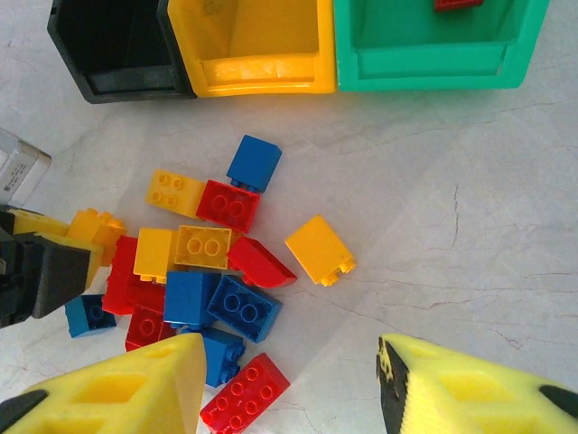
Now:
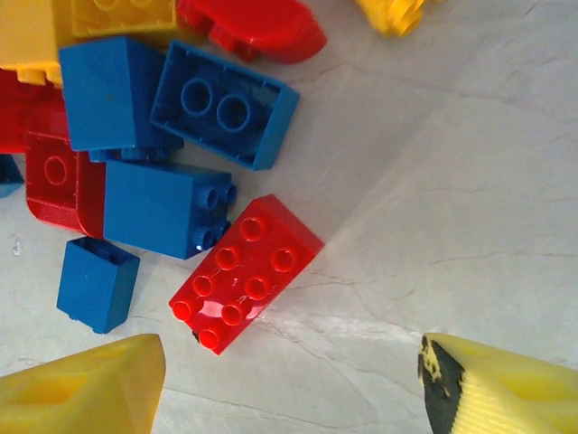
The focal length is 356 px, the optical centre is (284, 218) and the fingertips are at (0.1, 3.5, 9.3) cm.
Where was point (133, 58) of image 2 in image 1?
[204, 281]
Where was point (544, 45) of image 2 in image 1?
[392, 297]
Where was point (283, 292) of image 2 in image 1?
[266, 411]
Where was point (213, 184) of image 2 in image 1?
[234, 346]
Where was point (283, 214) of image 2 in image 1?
[268, 365]
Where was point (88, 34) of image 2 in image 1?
[181, 264]
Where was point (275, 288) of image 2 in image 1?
[261, 408]
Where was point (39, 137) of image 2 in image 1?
[142, 308]
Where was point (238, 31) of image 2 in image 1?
[253, 278]
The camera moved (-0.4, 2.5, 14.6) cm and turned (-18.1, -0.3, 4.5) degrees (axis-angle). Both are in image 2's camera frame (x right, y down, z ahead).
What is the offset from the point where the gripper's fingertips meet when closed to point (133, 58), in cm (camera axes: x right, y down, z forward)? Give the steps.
Match in image 1: (204, 281)
Lens distortion: small
With the camera's turn undone = (204, 281) rotated by (18.1, 0.3, -4.5) degrees = (207, 174)
Parallax in y = 174 − 58 = 116 px
Pixels from centre = 174 − 218 = -44 px
Depth = (focal length × move down − pixels from centre × move ahead) ÷ parallax = (356 × 2.5 − (-44) × 14.6) ÷ 116 = (890 − (-642.4)) ÷ 116 = 1532.4 ÷ 116 = 13.2 cm
Right of the camera = (x − centre x) × depth ÷ focal length = (133 − 284) × 13.2 ÷ 356 = -5.6 cm
Down from the camera = (y − centre y) × depth ÷ focal length = (58 − 218) × 13.2 ÷ 356 = -5.9 cm
From the fingertips = (right, down, depth) − fingertips = (-5.6, -5.9, 13.2) − (0.1, 3.5, 9.3) = (-5.7, -9.4, 3.9) cm
Would the fingertips close on that exact spot? no
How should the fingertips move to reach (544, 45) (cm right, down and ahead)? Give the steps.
Match in image 1: (392, 297)
Lens distortion: small
With the camera's turn undone = (392, 297) rotated by (18.1, 0.3, -4.5) degrees = (394, 175)
Parallax in x = 394 − 544 = -150 px
Pixels from centre = 394 − 284 = 110 px
Depth = (focal length × move right − pixels from centre × move ahead) ÷ parallax = (356 × (-0.4) − 110 × 14.6) ÷ (-150) = (-142.4 − 1606) ÷ (-150) = -1748.4 ÷ (-150) = 11.7 cm
Right of the camera = (x − centre x) × depth ÷ focal length = (544 − 284) × 11.7 ÷ 356 = 8.5 cm
Down from the camera = (y − centre y) × depth ÷ focal length = (45 − 218) × 11.7 ÷ 356 = -5.7 cm
From the fingertips = (right, down, depth) − fingertips = (8.5, -5.7, 11.7) − (0.1, 3.5, 9.3) = (8.4, -9.2, 2.4) cm
Would the fingertips close on that exact spot? no
